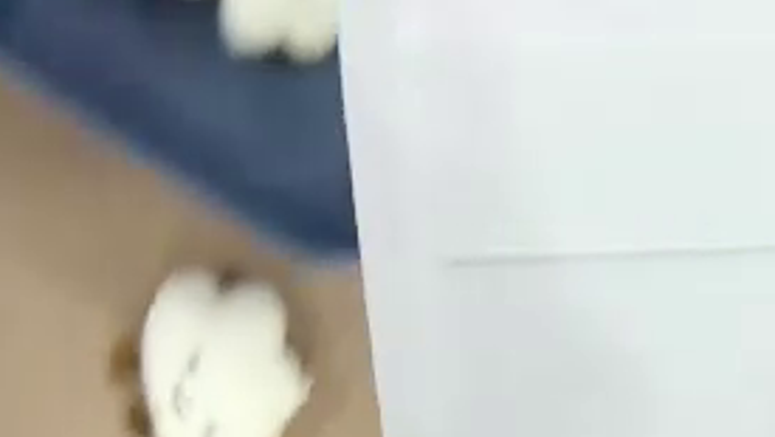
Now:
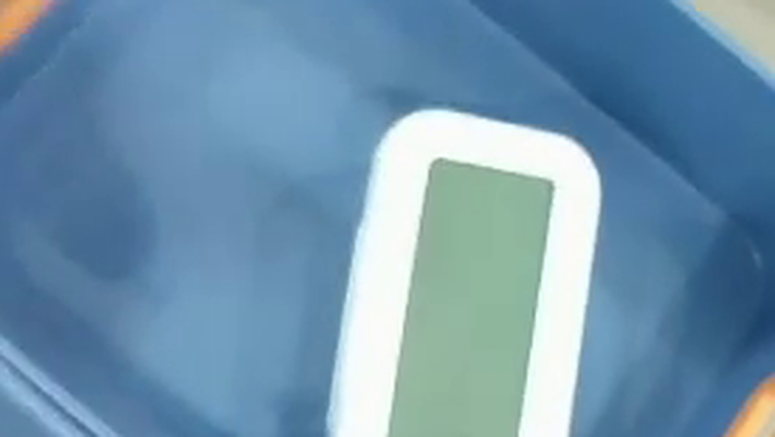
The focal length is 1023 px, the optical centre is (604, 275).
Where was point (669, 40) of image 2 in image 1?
out of view
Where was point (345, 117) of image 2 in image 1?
out of view
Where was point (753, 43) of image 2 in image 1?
out of view
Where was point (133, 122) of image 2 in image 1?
out of view
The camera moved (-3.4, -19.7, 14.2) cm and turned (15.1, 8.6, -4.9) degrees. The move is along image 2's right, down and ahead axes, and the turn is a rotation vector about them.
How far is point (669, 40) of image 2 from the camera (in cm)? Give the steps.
In image 1: out of view, so can't triangulate
Depth ≈ 31.2 cm
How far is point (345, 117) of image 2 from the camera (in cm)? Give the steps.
In image 1: out of view, so can't triangulate
Depth ≈ 34.9 cm
